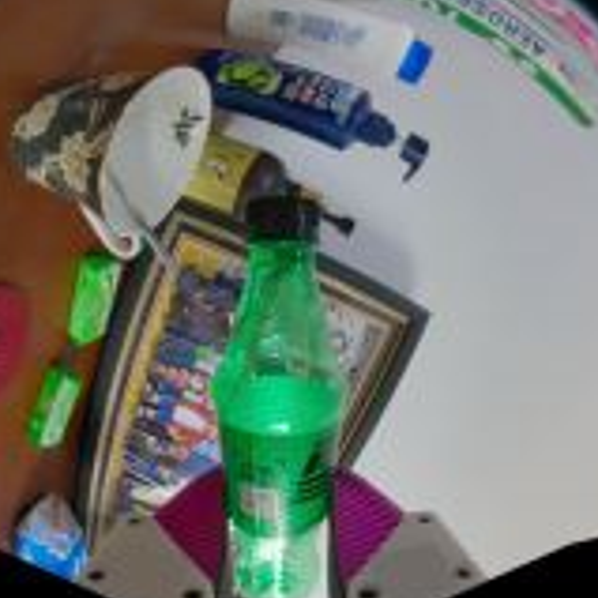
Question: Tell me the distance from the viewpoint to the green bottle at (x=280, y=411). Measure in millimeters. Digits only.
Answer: 99

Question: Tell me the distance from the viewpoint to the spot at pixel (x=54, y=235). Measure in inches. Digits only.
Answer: 7.6

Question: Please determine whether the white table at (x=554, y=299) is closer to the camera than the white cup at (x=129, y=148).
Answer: no

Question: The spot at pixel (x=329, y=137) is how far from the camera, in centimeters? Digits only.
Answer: 27.5

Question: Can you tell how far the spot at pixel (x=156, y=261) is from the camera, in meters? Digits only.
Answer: 0.338

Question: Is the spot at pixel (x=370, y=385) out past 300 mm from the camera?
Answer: yes

